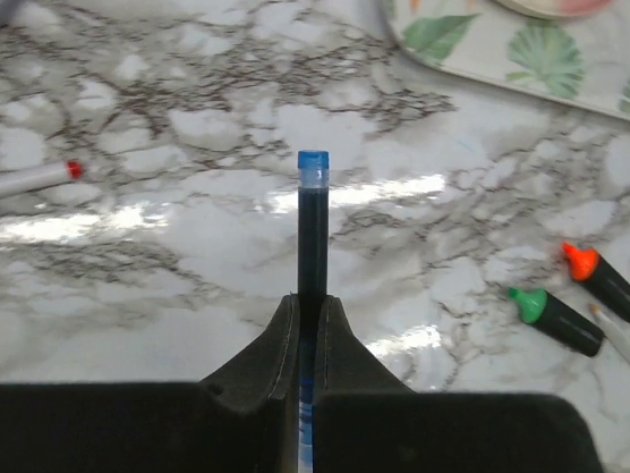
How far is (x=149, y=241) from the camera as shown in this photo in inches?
9.44

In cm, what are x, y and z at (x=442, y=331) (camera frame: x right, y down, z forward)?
(8.6, 6.4, 29.3)

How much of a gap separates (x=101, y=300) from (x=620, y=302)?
357 mm

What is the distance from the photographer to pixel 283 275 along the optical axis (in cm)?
26.1

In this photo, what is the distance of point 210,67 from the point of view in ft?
0.826

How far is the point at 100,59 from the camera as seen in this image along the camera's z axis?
0.772 ft

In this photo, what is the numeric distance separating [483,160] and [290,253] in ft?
0.499

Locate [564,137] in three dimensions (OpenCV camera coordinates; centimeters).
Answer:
(19.0, -7.5, 32.9)

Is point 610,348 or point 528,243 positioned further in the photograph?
point 610,348

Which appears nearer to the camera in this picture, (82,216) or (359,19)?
(82,216)

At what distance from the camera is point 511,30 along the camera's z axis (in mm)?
309

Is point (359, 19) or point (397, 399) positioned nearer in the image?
point (397, 399)

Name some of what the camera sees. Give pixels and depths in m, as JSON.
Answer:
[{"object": "thin dark-blue pen", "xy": [314, 239], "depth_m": 0.135}]

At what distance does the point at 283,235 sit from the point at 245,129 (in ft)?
0.210

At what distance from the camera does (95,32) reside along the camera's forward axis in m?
0.235

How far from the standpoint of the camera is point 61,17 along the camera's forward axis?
0.230 meters

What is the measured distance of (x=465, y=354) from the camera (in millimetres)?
298

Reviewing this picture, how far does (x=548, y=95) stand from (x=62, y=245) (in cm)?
32.4
